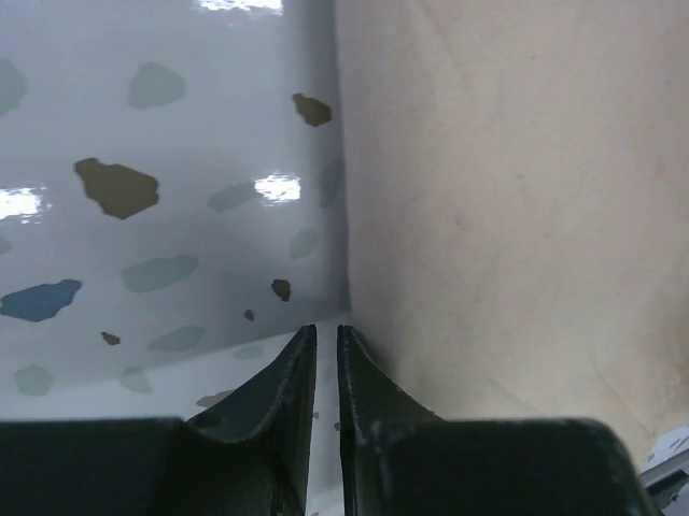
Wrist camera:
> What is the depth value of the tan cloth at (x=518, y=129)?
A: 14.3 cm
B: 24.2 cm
A
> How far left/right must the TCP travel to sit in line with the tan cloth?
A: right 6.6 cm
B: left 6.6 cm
A
